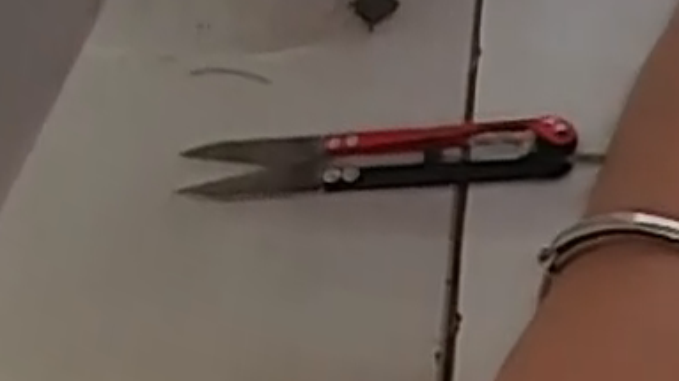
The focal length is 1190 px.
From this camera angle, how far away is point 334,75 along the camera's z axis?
36.6 cm

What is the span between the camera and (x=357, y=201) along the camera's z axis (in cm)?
32.2

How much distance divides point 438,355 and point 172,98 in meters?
0.116

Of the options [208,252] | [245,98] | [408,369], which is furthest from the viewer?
[245,98]

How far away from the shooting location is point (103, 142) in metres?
0.337

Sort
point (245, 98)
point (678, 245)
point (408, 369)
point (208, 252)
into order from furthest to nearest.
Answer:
point (245, 98) → point (208, 252) → point (408, 369) → point (678, 245)

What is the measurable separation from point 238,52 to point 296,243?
0.070 meters

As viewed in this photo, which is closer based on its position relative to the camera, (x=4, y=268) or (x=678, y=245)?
(x=678, y=245)

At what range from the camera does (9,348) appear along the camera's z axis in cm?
30.6

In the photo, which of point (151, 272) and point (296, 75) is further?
point (296, 75)

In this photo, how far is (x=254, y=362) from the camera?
30.2 cm

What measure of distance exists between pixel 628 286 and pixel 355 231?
10.6 cm

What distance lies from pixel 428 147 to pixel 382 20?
0.184ft

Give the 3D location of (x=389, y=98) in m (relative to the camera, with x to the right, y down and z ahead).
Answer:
(0.016, -0.029, 0.372)

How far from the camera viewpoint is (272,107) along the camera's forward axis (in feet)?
1.185

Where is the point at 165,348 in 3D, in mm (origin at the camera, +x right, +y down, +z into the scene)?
(-45, 41, 309)

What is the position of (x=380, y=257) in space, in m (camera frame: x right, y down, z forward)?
(0.011, 0.018, 0.315)

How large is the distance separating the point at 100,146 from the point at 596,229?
0.155 m

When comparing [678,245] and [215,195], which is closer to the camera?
[678,245]

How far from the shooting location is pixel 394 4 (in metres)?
0.367

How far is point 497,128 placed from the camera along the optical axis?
32.4 cm

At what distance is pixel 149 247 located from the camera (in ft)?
1.063

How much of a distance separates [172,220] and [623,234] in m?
0.139
